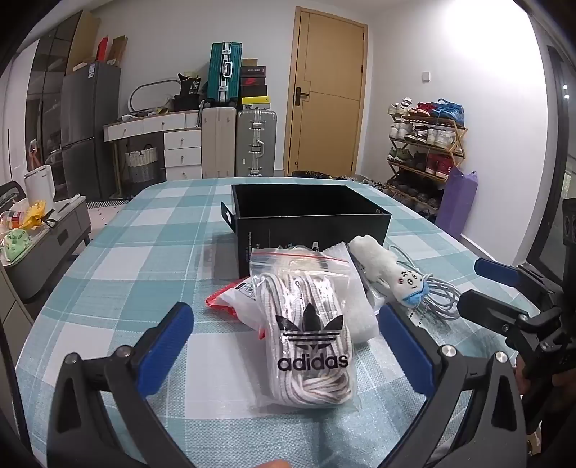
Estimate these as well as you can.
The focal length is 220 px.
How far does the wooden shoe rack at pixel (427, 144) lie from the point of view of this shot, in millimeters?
1237
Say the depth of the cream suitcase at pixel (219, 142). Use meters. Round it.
1.71
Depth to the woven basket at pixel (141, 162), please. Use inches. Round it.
62
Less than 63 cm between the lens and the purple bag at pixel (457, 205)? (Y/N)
N.
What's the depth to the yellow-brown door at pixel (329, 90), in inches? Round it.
81
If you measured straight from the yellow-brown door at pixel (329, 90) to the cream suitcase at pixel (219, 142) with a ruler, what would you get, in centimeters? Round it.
142
